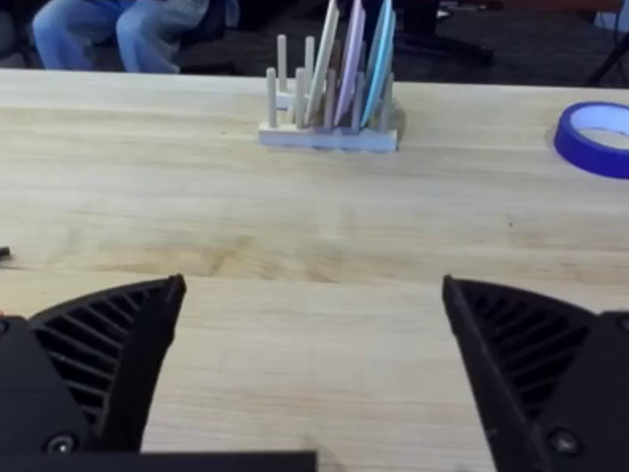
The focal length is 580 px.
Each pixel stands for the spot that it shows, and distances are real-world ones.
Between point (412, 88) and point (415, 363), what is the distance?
1.194 feet

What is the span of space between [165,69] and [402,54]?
4.459ft

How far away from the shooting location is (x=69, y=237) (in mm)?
434

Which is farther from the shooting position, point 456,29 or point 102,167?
point 456,29

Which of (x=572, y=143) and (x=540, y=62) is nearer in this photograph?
(x=572, y=143)

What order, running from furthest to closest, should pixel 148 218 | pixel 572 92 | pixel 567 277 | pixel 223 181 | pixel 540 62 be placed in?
pixel 540 62 > pixel 572 92 > pixel 223 181 > pixel 148 218 > pixel 567 277

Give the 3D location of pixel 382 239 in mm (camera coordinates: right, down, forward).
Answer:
(51, 2, 437)

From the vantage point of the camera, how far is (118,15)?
1762mm

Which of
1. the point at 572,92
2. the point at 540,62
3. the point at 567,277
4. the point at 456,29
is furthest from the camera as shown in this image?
the point at 456,29

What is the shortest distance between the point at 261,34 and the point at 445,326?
8.699ft

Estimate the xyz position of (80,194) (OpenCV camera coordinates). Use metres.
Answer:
(-0.193, -0.034, 0.476)

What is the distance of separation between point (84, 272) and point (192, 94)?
0.270 m

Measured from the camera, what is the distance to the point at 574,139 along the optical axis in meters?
0.507

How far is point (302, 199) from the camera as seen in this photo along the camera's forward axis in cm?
47.4

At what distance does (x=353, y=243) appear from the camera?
0.434m

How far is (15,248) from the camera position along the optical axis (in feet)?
1.391

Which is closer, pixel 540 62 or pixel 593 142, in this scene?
pixel 593 142

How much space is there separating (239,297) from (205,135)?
0.700 feet

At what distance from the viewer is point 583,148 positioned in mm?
501

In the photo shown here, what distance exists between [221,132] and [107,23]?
4.715 ft

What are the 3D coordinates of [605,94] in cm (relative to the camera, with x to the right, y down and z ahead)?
(31.0, -15.1, 62.2)

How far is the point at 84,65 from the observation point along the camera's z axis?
5.922 feet

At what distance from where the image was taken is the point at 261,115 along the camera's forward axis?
0.580 metres
